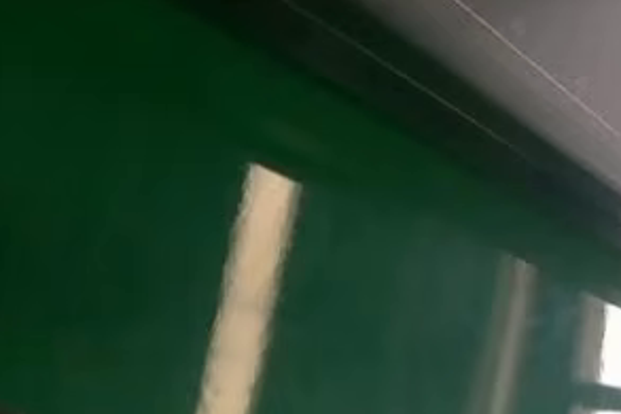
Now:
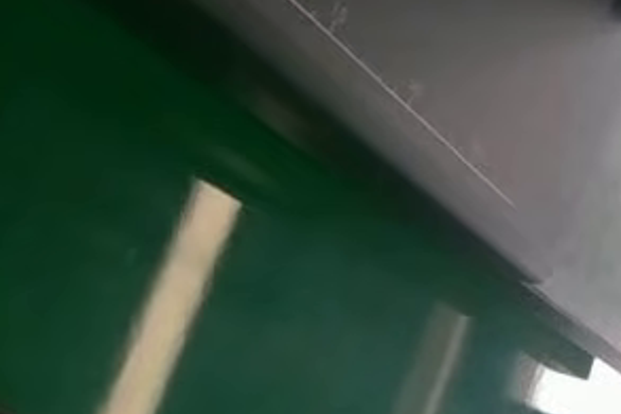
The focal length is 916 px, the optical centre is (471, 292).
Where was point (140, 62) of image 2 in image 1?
[245, 52]
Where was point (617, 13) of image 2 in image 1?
out of view
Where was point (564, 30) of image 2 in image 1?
out of view
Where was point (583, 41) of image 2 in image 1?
out of view
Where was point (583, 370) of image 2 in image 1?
out of view
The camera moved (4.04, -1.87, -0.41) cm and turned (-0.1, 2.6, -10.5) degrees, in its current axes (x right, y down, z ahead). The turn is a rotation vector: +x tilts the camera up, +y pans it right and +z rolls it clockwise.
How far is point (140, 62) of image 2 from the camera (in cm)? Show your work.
Match in image 1: (245, 52)
Lens distortion: small
Without the rotation = (245, 52) rotated by (0.1, -2.6, 10.5) degrees = (249, 6)
Parallax in x = 249 − 140 = 109 px
Pixels from centre = 249 − 471 = -222 px
Depth = (focal length × move right − pixels from centre × move ahead) / parallax = (916 × 4.04 − (-222) × (-0.41)) / 109 = (3700.64 − 91.02) / 109 = 3609.62 / 109 = 33.1 cm
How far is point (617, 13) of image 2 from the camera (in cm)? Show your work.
Match in image 1: out of view, so can't triangulate
Estimated depth ≈ 45.5 cm
